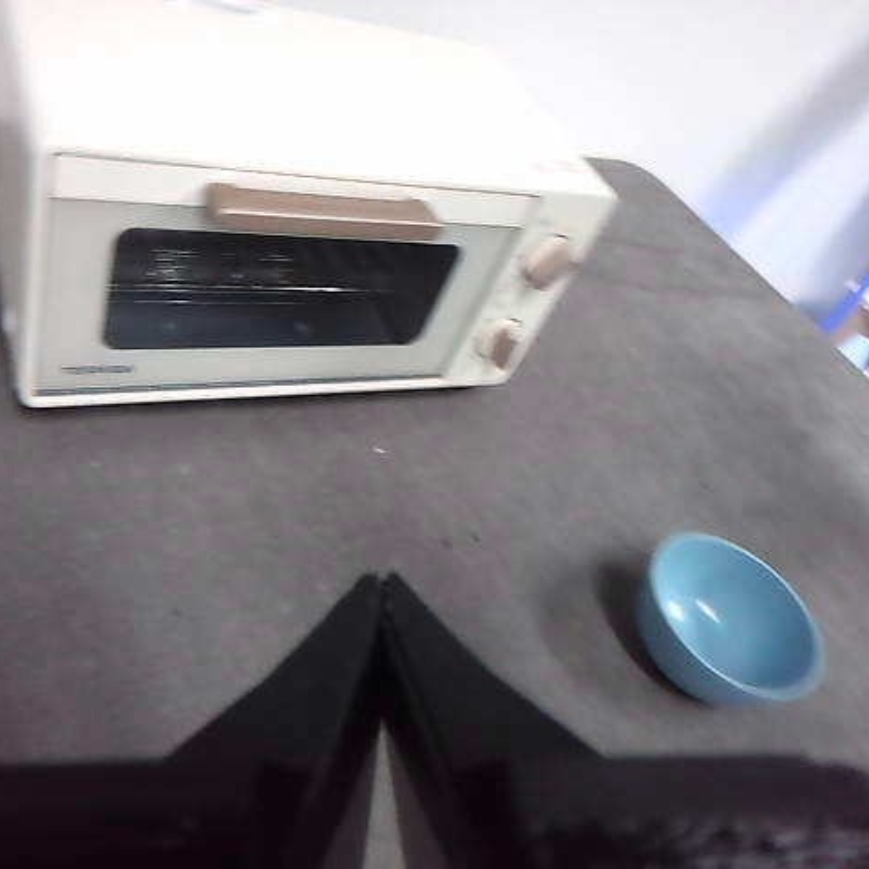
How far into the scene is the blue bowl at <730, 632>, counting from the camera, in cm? 58.3
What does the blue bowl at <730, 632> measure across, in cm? 12.0
